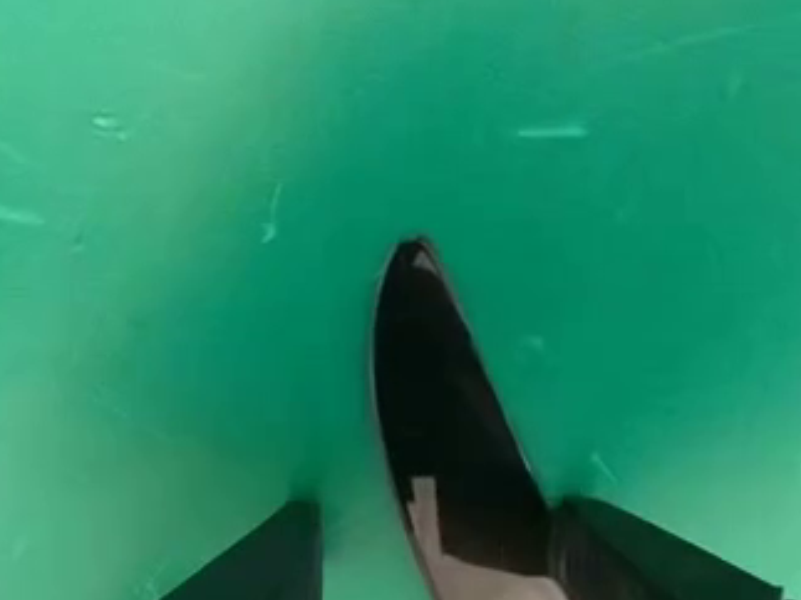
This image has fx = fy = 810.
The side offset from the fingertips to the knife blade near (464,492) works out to 2 millimeters right.
